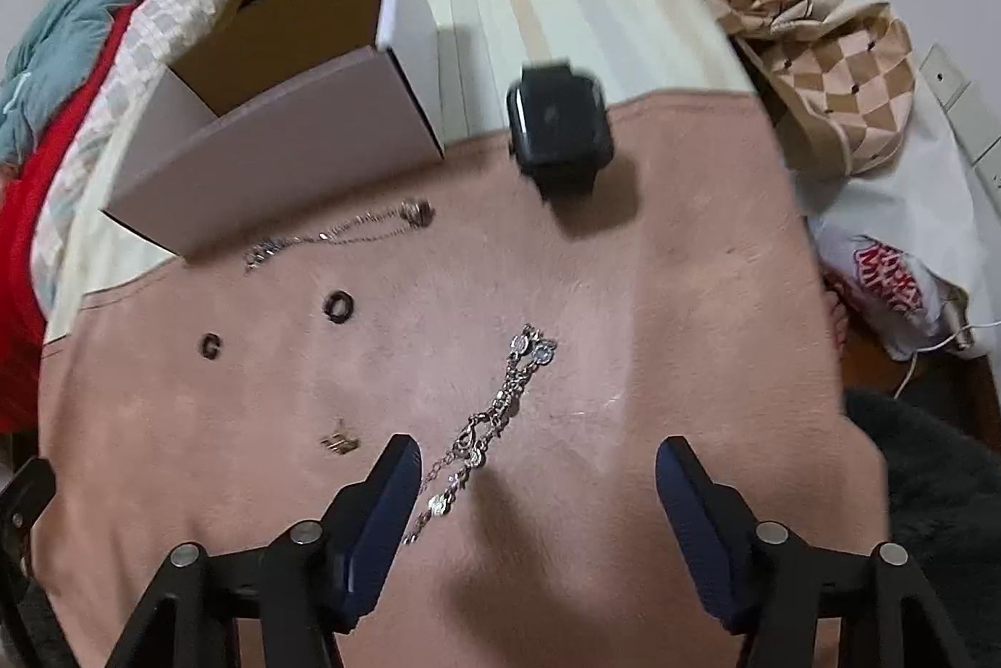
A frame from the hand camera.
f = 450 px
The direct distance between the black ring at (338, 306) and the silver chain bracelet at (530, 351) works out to 3 inches.
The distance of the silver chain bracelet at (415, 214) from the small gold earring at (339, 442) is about 4 inches.
